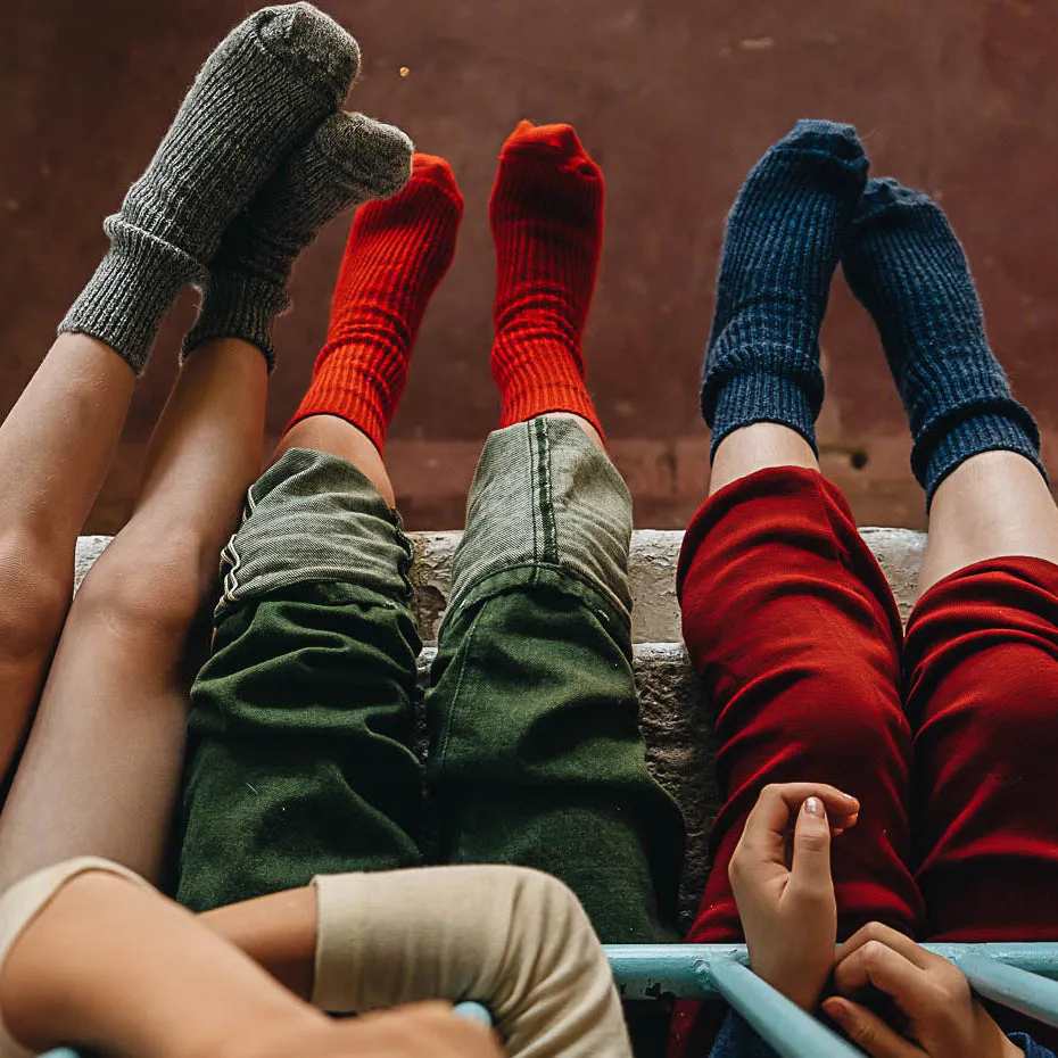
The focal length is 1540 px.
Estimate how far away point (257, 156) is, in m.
0.97
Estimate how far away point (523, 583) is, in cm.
79.7
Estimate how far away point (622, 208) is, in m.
1.41
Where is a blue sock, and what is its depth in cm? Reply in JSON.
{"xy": [779, 280], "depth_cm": 106.1}
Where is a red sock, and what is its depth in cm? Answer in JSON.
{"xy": [544, 270], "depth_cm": 113.2}
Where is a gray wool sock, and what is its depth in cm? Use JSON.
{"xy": [295, 223], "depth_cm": 99.9}
